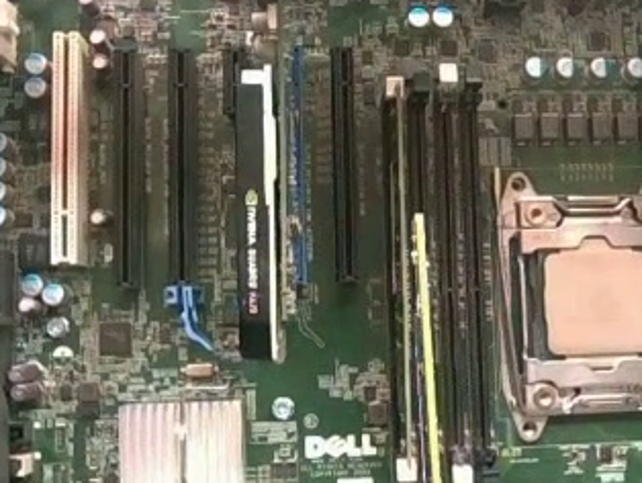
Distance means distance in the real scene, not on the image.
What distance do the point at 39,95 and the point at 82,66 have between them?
0.019 meters

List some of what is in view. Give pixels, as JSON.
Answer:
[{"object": "ram", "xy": [428, 357]}]

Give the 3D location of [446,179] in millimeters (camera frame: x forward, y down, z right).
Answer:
(310, -24, 49)

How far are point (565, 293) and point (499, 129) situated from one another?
0.069m

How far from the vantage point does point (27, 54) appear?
31.7cm

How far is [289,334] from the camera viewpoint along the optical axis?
12.15 inches

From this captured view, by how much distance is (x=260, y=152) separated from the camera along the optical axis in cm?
24.4

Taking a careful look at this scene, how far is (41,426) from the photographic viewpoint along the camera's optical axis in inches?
12.01

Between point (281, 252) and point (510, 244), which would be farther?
point (510, 244)

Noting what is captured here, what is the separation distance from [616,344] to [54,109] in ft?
0.739

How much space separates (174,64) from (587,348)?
0.188 m

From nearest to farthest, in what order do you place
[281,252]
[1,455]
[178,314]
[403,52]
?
[281,252]
[1,455]
[178,314]
[403,52]

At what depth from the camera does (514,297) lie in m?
0.307

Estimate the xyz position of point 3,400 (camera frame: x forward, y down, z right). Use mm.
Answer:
(280, 53, -106)

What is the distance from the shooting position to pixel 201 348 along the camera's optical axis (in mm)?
308

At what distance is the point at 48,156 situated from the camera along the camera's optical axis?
1.025 ft

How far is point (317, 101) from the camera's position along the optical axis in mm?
316

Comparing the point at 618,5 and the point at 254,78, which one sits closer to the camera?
the point at 254,78
